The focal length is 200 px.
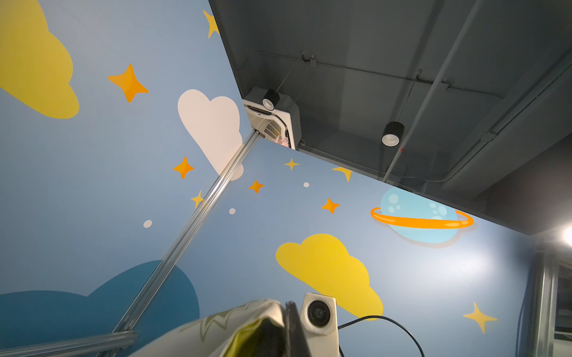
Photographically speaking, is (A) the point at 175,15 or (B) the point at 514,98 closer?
(A) the point at 175,15

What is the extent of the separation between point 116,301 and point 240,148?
629 millimetres

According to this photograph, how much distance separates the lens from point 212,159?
72.9cm

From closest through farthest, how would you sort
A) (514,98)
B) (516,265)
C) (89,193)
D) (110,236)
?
(89,193)
(110,236)
(516,265)
(514,98)

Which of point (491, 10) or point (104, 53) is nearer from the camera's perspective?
point (104, 53)

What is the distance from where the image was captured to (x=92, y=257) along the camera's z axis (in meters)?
0.498

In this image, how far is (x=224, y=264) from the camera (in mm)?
693

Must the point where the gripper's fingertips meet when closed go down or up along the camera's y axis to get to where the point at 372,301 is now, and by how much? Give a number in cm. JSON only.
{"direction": "down", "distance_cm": 23.8}

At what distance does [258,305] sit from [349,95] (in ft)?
9.073

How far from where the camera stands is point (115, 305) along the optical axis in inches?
23.66

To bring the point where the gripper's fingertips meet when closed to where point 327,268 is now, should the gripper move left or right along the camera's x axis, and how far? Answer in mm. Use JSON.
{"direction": "right", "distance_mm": 149}

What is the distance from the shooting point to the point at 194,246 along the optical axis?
735 mm

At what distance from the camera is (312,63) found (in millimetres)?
2283

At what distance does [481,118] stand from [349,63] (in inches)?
52.21

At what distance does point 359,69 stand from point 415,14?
60.2 cm

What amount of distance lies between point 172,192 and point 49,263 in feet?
0.956

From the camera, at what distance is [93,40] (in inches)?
14.18

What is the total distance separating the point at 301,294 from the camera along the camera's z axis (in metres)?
0.623

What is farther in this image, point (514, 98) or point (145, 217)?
point (514, 98)

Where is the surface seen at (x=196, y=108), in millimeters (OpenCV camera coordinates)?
(-251, -241, 589)

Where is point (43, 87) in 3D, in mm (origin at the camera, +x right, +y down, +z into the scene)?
(-392, -171, 332)

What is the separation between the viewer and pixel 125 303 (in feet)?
2.072

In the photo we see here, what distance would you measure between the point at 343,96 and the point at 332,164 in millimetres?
2086

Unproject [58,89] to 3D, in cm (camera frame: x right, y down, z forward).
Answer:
(-38.4, -17.5, 34.6)

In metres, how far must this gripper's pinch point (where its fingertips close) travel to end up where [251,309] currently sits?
0.014

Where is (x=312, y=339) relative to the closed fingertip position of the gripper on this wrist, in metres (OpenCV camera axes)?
(0.031, 0.076, 0.096)

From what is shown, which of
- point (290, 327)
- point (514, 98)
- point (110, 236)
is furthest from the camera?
point (514, 98)
